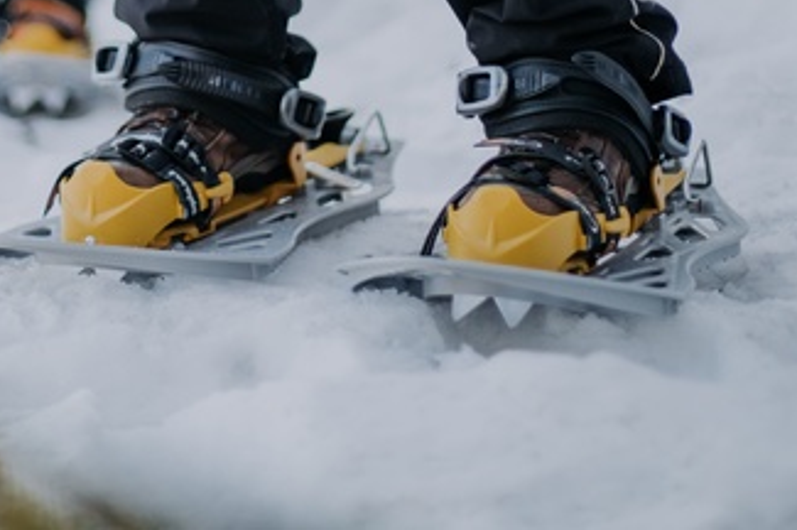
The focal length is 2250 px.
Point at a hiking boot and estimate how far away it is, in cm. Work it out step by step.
Pixel: (172, 180)
Edge pixels: (52, 199), (302, 158)
Size in the image = sqrt((302 - 52)^2 + (199 - 158)^2) = 253 px
Actual size: about 23.7 cm
Depth = focal length * actual size / size in the image = 2250 * 23.7 / 253 = 210.8 cm
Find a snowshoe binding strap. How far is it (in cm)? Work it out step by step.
Pixel: (214, 87)
Edge pixels: (94, 60), (327, 116)
Size in the image = sqrt((327 - 94)^2 + (116 - 60)^2) = 240 px
Actual size: about 23.4 cm
Depth = focal length * actual size / size in the image = 2250 * 23.4 / 240 = 219.4 cm
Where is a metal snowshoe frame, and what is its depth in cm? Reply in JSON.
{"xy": [244, 234], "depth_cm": 211.9}
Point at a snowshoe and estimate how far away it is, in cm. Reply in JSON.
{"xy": [202, 197], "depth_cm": 210.7}
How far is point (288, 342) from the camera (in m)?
1.881
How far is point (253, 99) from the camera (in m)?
2.191
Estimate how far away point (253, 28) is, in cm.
220.4
